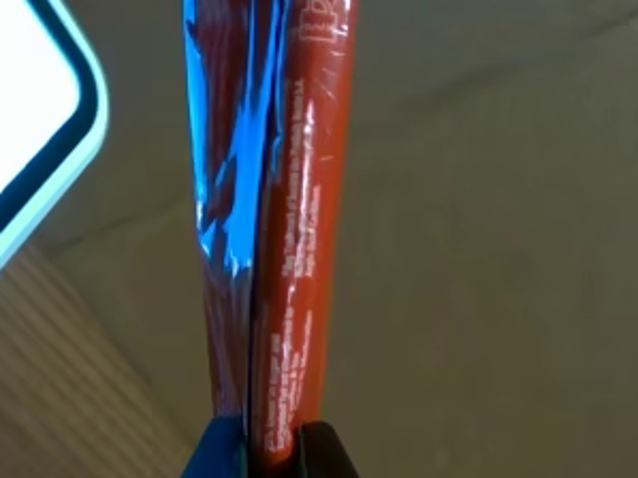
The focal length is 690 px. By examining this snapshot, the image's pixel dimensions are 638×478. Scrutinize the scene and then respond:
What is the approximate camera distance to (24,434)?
23.2 centimetres

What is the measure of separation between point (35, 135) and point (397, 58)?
0.450 ft

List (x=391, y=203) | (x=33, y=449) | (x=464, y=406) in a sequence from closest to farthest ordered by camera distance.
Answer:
(x=33, y=449) < (x=391, y=203) < (x=464, y=406)

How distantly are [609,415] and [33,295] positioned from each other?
27.0 centimetres

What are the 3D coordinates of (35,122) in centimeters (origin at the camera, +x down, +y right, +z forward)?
(-2.8, -6.8, 16.0)

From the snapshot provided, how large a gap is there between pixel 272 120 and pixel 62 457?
0.671 ft

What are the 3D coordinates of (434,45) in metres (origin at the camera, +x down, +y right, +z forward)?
(-0.069, 0.041, 0.246)

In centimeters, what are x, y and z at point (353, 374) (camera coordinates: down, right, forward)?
(6.4, 1.6, 33.4)

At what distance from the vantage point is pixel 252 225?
0.291 ft

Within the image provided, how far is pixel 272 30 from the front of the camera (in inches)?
3.42

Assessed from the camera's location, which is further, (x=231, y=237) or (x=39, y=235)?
(x=39, y=235)

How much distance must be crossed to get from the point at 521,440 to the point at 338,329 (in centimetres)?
11.6

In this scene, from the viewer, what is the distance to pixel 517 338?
320 millimetres

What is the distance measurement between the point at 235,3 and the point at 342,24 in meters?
0.01

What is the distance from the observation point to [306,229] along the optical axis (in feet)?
0.28

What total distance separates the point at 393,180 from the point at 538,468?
18.8cm

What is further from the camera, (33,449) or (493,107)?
(493,107)

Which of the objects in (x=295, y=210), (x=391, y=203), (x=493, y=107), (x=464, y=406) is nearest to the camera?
(x=295, y=210)

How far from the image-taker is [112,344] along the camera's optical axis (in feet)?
0.97

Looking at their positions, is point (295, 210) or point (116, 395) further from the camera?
point (116, 395)

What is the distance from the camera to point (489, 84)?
0.833 ft

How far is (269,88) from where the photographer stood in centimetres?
8.7

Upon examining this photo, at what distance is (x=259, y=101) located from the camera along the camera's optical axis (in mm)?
88
